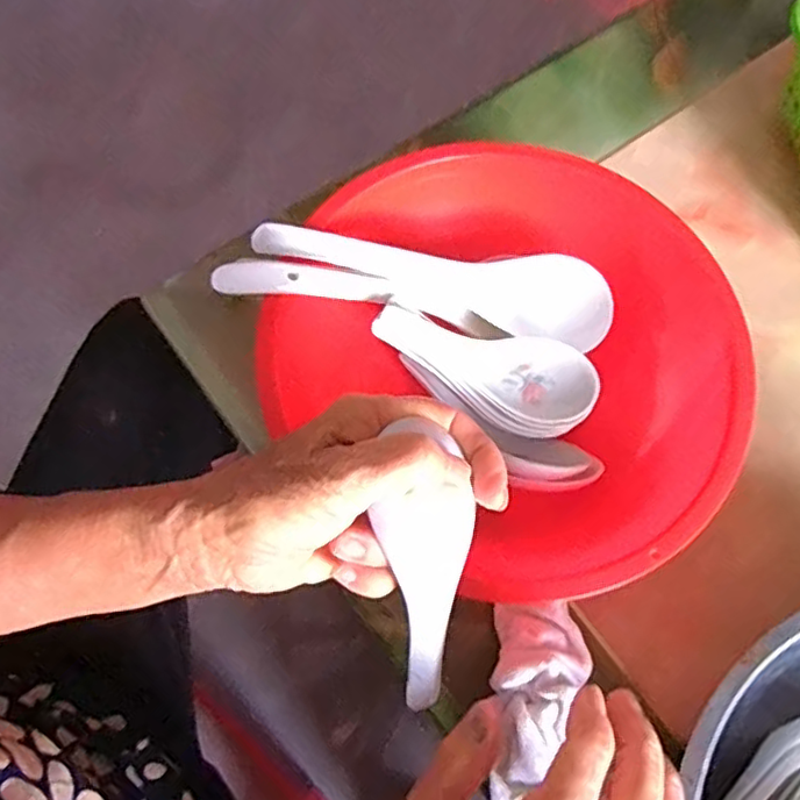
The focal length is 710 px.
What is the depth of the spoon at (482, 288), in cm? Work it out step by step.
Opposite edges: (257, 226), (613, 313)
True size across the line of sight: about 20.7 cm
Size in the image = sqrt((613 - 257)^2 + (313 - 226)^2) = 366 px
Depth = focal length * true size / size in the image = 710 * 20.7 / 366 = 40.2 cm
